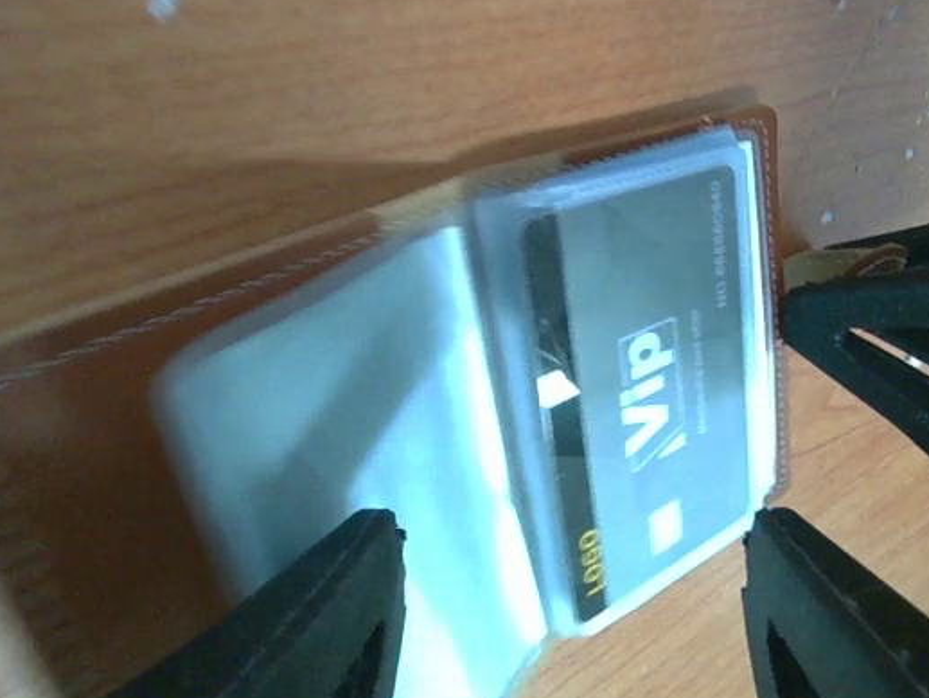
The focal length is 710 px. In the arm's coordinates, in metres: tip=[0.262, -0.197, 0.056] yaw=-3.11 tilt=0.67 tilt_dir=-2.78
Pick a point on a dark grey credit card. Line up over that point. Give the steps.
Dark grey credit card: at (633, 270)
Where the gripper would land: (437, 446)
Offset right in the picture ≈ 0.038 m
Offset up in the picture ≈ 0.030 m
Picture right, in the arm's axes = (cos(yaw), sin(yaw)) = (cos(-3.11), sin(-3.11)) = (-1.000, -0.032)
Picture up, in the arm's axes = (-sin(yaw), cos(yaw)) = (0.032, -1.000)
Move = offset right · picture right + offset up · picture up = 0.038 · (-1.000, -0.032) + 0.030 · (0.032, -1.000) = (-0.037, -0.031) m
Goal = tip + move = (0.262, -0.197) + (-0.037, -0.031) = (0.225, -0.228) m
Length of the move = √((-0.037)² + (-0.031)²) = 0.048 m
Already lined up (within 0.02 m)? 0.048 ≥ 0.02, so no
